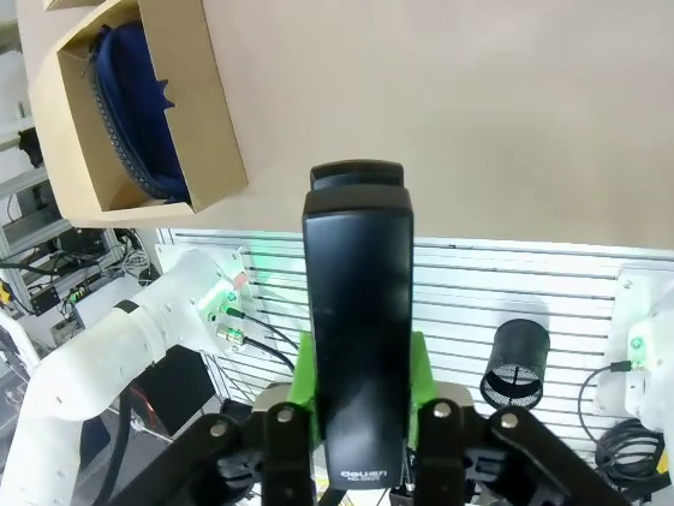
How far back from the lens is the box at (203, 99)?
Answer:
0.405 meters or so.
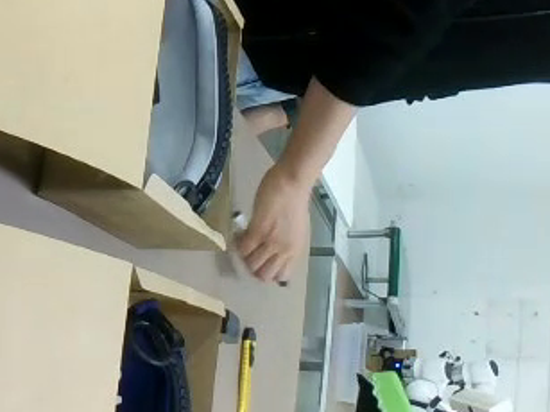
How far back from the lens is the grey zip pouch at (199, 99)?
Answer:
0.567 meters or so.
